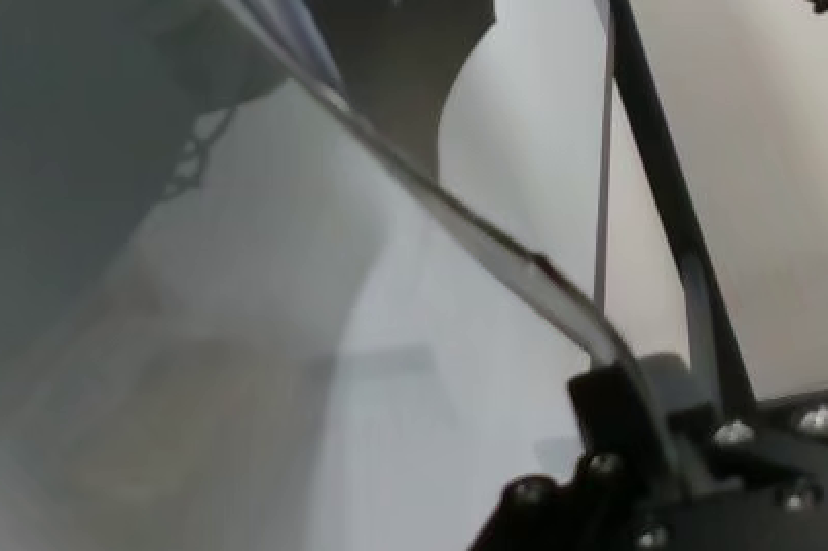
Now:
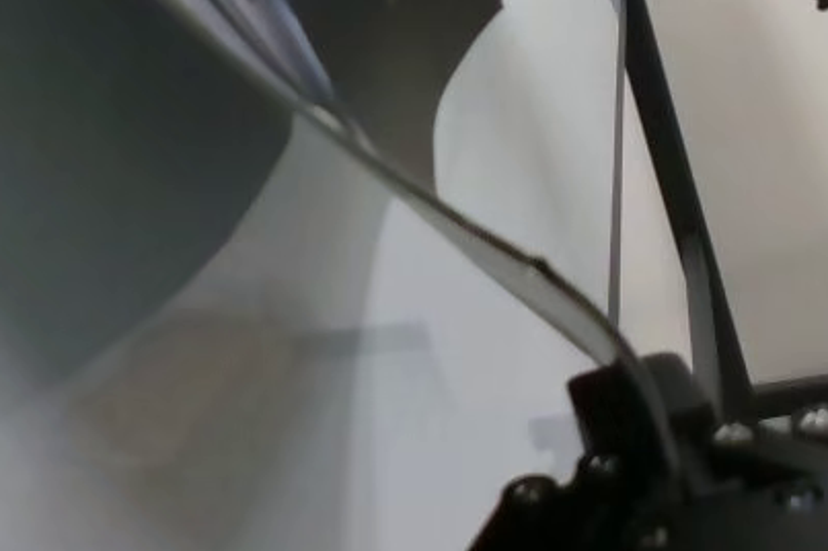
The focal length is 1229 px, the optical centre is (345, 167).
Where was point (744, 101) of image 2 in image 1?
[739, 117]
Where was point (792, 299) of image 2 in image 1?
[793, 313]
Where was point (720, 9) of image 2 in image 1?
[711, 25]
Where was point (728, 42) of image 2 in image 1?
[720, 58]
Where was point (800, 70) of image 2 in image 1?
[793, 85]
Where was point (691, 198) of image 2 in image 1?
[688, 215]
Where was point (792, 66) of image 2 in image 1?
[785, 81]
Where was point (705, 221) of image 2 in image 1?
[704, 237]
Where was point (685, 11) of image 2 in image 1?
[676, 28]
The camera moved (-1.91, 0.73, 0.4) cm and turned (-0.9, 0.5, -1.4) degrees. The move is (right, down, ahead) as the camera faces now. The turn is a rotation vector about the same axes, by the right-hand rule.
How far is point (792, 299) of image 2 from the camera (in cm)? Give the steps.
Match in image 1: (793, 313)
Lens distortion: small
Corrected for the turn = (793, 313) rotated by (0.9, -0.5, 1.4) degrees = (777, 304)
Parallax in x = 777 - 792 = -15 px
Pixels from centre = 777 - 345 = 432 px
Depth = (focal length * move right - pixels from centre * move ahead) / parallax = (1229 * (-1.91) - 432 * 0.4) / (-15) = (-2347.39 - 172.8) / (-15) = -2520.19 / (-15) = 168.0 cm
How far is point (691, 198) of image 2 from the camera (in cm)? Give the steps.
Match in image 1: (688, 215)
Lens distortion: small
Corrected for the turn = (688, 215) rotated by (0.9, -0.5, 1.4) degrees = (675, 204)
Parallax in x = 675 - 691 = -16 px
Pixels from centre = 675 - 345 = 330 px
Depth = (focal length * move right - pixels from centre * move ahead) / parallax = (1229 * (-1.91) - 330 * 0.4) / (-16) = (-2347.39 - 132) / (-16) = -2479.39 / (-16) = 155.0 cm
